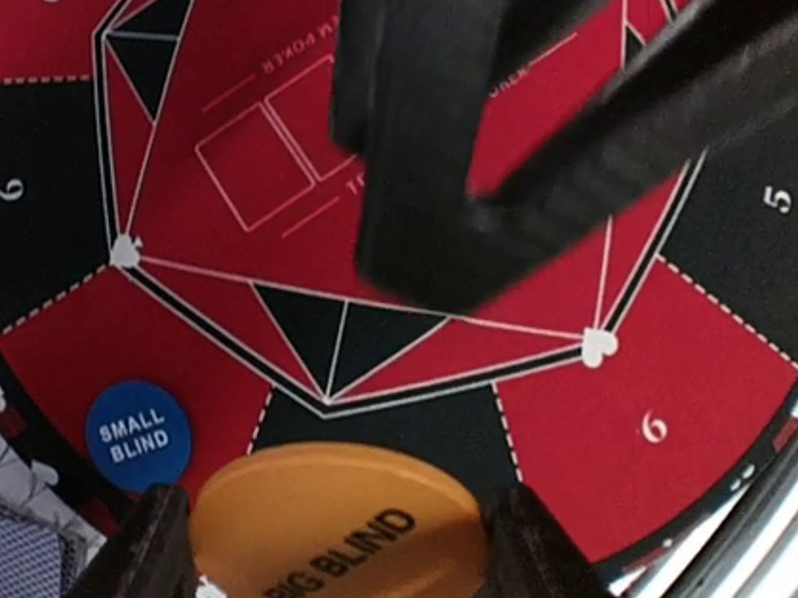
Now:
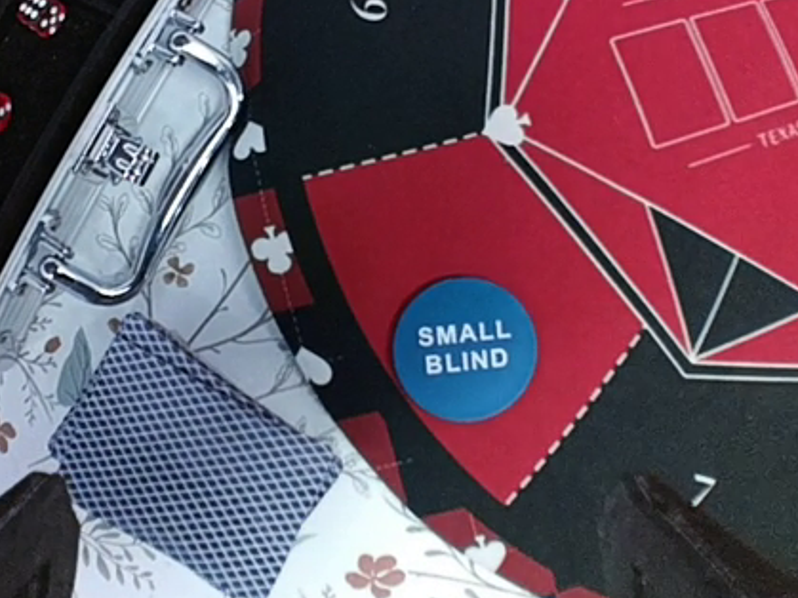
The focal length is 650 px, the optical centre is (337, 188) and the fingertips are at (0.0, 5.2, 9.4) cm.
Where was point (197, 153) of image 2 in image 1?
out of view
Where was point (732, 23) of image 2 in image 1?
[306, 88]
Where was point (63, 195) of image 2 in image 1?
out of view
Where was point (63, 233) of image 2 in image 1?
out of view
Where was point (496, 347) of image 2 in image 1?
[156, 430]
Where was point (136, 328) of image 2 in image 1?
out of view
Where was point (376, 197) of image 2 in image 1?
[46, 337]
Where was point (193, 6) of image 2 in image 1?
out of view
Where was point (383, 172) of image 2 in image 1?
[46, 317]
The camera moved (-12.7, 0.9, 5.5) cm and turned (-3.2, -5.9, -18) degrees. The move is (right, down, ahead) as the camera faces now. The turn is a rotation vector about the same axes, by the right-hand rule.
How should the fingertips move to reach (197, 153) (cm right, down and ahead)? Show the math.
Match in image 1: out of view, so can't triangulate
Depth ~ 23.5 cm
Right of the camera = (x - centre x) * depth / focal length = (197 - 337) * 23.5 / 650 = -5.1 cm
Down from the camera = (y - centre y) * depth / focal length = (153 - 188) * 23.5 / 650 = -1.3 cm
Offset = (right, down, depth) - fingertips = (-5.1, -1.3, 23.5) - (0.0, 5.2, 9.4) = (-5.1, -6.5, 14.1) cm
Between the fingers? no
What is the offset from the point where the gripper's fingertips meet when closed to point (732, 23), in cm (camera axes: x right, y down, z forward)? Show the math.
Match in image 1: (306, 88)
Lens distortion: too large to triangulate
Depth ~ 22.3 cm
Right of the camera ~ 15.9 cm
Down from the camera ~ -6.6 cm
Offset = (right, down, depth) - fingertips = (15.9, -6.6, 22.3) - (0.0, 5.2, 9.4) = (15.9, -11.8, 12.9) cm
Between the fingers? no
